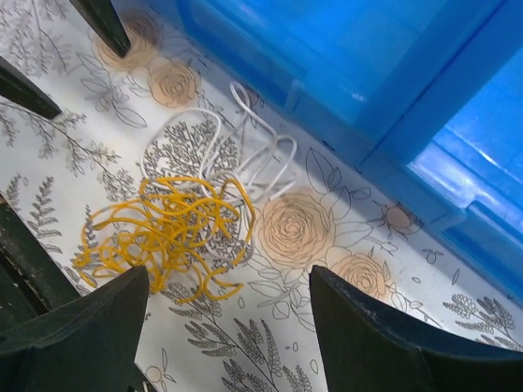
From the tips of the fingers, how far is it to the floral table cover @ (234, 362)? Say it as you would aloud. Answer: six centimetres
